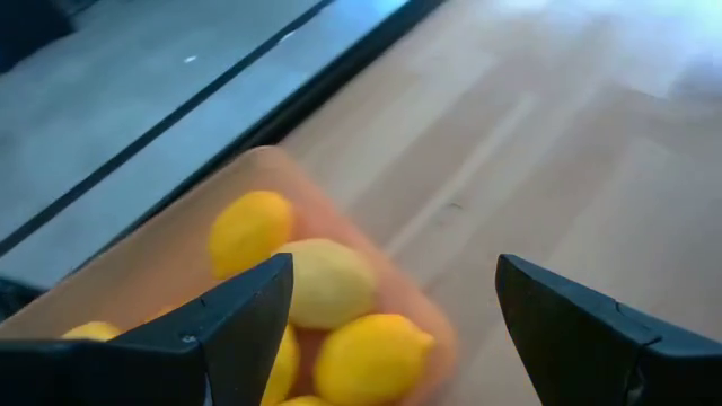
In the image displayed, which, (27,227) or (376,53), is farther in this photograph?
(27,227)

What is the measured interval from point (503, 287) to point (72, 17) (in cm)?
290.6

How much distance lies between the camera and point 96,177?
59.36 inches

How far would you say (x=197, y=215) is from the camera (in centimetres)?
26.0

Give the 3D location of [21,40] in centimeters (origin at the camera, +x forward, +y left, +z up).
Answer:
(194.2, 182.9, 89.2)

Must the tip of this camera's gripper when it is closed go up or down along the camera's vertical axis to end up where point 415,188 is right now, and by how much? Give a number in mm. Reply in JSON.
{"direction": "up", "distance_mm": 34}

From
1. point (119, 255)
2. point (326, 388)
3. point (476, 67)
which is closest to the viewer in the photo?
point (326, 388)

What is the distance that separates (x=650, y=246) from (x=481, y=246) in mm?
115

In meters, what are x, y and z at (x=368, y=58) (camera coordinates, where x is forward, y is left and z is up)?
(0.376, -0.004, 0.153)

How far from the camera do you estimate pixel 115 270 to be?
246 mm

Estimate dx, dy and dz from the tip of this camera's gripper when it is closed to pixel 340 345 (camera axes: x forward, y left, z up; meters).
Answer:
(0.097, 0.024, -0.059)

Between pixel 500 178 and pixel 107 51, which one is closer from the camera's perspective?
pixel 500 178

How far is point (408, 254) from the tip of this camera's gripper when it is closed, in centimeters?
16.6

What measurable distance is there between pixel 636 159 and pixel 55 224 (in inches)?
70.77

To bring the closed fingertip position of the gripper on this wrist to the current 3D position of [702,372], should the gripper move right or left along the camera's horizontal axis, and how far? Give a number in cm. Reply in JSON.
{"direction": "right", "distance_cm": 3.5}

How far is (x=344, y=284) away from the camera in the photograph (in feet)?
0.71

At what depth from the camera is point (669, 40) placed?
34.3cm

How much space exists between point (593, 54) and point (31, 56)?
2.72 meters

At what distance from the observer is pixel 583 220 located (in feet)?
0.88

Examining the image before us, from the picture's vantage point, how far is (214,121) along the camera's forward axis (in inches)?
62.00

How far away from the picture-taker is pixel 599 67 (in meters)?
0.34

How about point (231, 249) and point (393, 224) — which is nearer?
point (231, 249)

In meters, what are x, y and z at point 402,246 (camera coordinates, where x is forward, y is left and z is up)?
(0.277, -0.029, -0.030)

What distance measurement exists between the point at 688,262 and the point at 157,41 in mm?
2327

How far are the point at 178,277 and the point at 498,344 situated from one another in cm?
23.4

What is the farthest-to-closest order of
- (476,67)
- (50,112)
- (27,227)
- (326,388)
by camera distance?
(50,112) > (27,227) > (476,67) > (326,388)

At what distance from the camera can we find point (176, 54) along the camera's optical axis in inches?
72.64
